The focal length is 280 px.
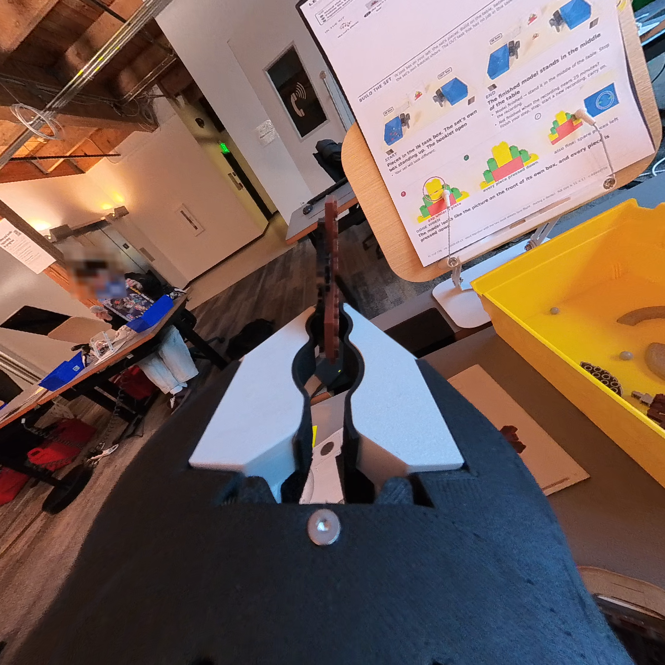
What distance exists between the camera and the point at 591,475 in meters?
0.262

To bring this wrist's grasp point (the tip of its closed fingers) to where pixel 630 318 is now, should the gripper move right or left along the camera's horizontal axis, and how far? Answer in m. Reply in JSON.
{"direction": "right", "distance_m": 0.360}

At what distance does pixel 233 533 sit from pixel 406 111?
45.2 cm

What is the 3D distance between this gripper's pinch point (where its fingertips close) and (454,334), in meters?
0.388

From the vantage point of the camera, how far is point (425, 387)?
0.277ft

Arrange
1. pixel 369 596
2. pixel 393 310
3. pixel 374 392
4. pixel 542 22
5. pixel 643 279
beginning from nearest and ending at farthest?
pixel 369 596 → pixel 374 392 → pixel 542 22 → pixel 643 279 → pixel 393 310

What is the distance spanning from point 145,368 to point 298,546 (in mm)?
2842

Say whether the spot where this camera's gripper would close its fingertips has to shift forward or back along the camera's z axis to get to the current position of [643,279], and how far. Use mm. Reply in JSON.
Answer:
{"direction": "forward", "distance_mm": 217}

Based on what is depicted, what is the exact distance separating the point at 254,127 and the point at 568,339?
15.125 feet

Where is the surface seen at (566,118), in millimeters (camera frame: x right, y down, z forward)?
(279, -255, 333)

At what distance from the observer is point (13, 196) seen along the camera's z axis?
4517 millimetres

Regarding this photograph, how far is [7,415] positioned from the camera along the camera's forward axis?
226.7cm

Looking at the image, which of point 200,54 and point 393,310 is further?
point 200,54

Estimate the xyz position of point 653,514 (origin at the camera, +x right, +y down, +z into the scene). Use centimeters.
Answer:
(26.1, 14.8, 22.7)

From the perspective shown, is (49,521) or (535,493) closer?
(535,493)

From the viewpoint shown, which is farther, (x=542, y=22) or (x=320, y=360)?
(x=320, y=360)

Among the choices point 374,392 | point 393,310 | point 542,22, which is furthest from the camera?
point 393,310

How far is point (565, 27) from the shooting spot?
308mm

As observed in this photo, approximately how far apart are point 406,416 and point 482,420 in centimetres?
2.0

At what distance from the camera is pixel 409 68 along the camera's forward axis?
340 millimetres

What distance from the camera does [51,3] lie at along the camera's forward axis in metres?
2.574

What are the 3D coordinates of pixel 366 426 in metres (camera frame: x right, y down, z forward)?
(0.009, 0.025, 0.073)

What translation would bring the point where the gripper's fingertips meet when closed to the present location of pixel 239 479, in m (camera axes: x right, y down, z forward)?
(-0.020, 0.047, -0.091)

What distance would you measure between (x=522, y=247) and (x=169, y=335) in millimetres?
2636

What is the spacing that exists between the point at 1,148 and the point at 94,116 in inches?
48.47

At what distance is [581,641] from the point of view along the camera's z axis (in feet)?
0.131

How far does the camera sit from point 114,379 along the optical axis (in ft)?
9.594
